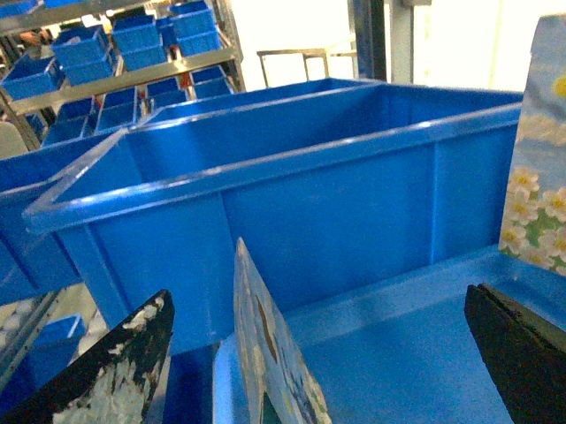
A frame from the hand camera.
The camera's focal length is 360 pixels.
Robot, how far are your fingertips from the blue tray near (203, 183)?
(A) 96 millimeters
(B) 386 millimeters
(C) 772 millimeters
(D) 193 millimeters

D

